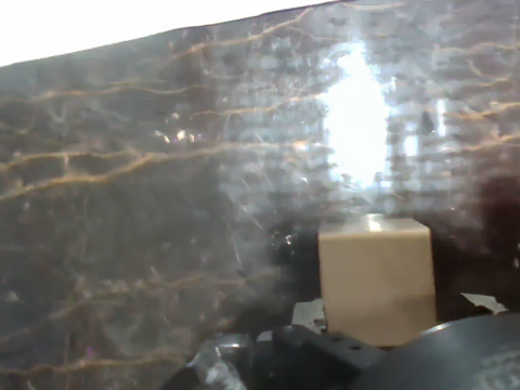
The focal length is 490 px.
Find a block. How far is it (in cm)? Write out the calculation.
Location: (376, 277)
Edge pixels: (321, 284), (433, 276)
Apparent size = sqrt((433 - 321)**2 + (284 - 276)**2) = 112 px
Physical size ~ 4.1 cm
Depth = focal length * physical size / apparent size = 490 * 4.1 / 112 = 17.9 cm
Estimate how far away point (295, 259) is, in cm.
25.2
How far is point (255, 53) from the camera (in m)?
0.251
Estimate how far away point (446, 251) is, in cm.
24.8
